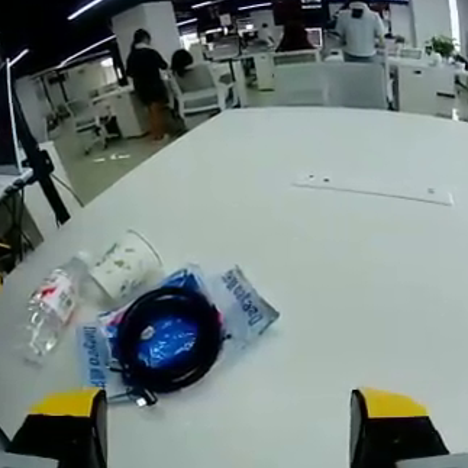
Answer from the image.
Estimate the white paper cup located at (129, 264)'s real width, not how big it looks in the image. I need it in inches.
3.3 inches
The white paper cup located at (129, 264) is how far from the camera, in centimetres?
I'd estimate 37.0 centimetres.
